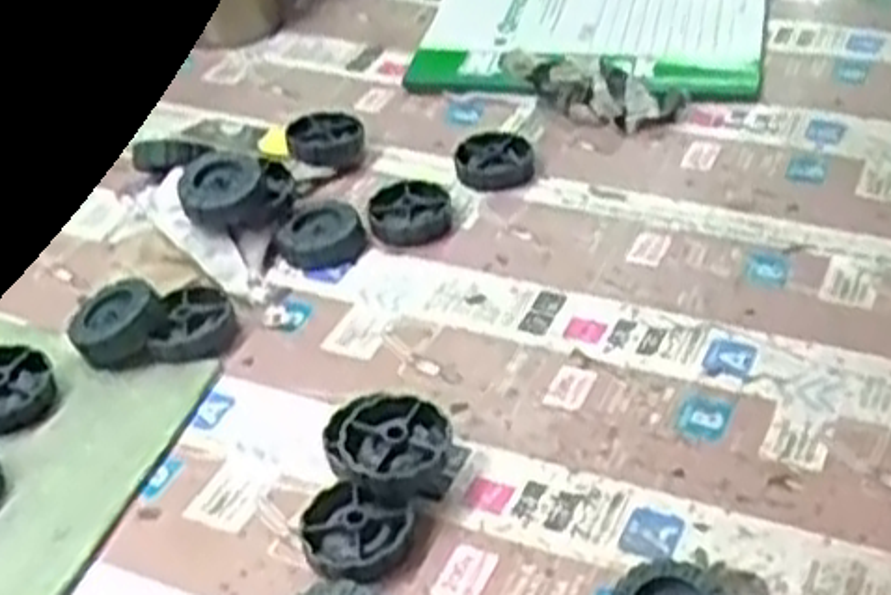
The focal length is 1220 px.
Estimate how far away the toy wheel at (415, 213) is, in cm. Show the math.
Edges: (366, 212), (454, 212)
Physical size ≈ 4.2 cm
Apparent size = 454 − 366 = 88 px
Distance from the camera = focal length × physical size ÷ apparent size = 1220 × 4.2 ÷ 88 = 58.2 cm
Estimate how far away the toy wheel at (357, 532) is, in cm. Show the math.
Edges: (299, 531), (415, 531)
Physical size ≈ 4.0 cm
Apparent size = 415 − 299 = 116 px
Distance from the camera = focal length × physical size ÷ apparent size = 1220 × 4.0 ÷ 116 = 42.1 cm
